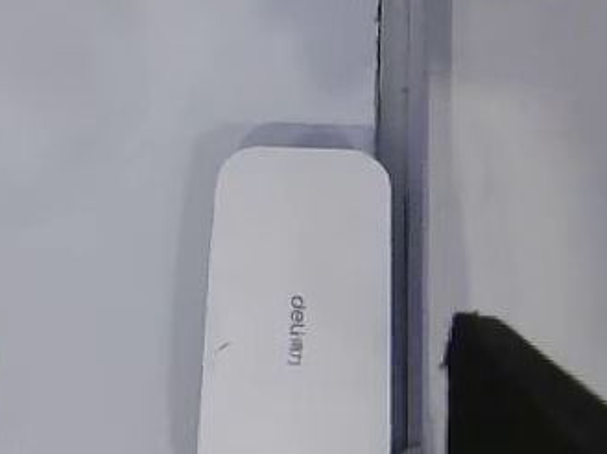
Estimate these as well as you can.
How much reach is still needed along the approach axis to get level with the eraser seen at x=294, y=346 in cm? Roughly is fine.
Around 15 cm.

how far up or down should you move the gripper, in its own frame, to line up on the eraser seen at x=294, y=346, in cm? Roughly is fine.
Down: 10 cm.

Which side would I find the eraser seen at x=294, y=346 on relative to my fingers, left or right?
Right.

